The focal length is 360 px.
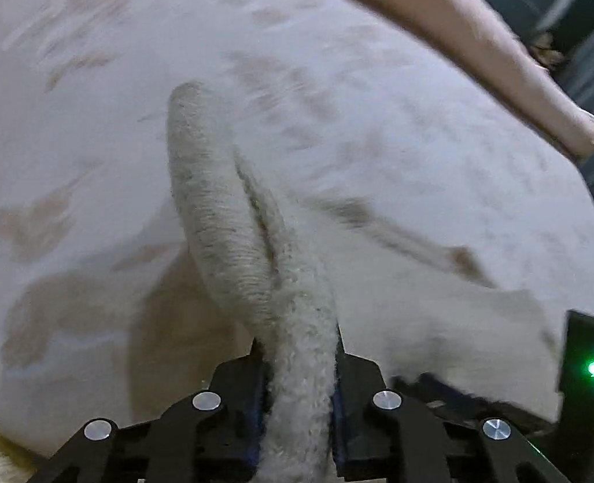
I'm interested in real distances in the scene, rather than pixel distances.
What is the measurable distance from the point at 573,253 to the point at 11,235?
900mm

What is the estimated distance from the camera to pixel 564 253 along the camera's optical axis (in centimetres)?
58.1

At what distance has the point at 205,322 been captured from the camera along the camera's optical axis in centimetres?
21.7

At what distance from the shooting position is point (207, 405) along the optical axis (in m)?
0.075

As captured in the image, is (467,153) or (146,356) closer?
(146,356)

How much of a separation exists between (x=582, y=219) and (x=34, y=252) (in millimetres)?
1142

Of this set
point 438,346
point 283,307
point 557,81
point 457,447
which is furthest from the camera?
point 557,81

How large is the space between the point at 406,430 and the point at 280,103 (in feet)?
1.149

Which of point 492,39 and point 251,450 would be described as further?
point 492,39

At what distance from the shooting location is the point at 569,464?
0.345 feet

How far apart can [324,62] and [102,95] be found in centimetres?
30.2

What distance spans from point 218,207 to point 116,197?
0.494 ft

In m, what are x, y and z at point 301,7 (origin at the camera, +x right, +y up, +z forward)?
(0.005, 0.390, 0.506)

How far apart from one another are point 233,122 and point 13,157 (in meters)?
0.197

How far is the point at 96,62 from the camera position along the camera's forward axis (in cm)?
26.5

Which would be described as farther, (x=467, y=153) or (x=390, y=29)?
(x=390, y=29)

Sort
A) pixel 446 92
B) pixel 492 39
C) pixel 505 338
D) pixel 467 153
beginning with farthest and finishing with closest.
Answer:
pixel 492 39 → pixel 446 92 → pixel 467 153 → pixel 505 338

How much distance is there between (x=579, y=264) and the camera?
23.89 inches

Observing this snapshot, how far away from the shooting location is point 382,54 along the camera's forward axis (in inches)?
21.77

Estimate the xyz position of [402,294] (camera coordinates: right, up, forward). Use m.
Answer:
(0.094, -0.047, 0.306)

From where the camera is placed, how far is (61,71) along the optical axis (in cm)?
24.2

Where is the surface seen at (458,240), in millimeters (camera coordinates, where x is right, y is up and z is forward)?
(193, 1, 395)

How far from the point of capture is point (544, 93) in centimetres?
82.6
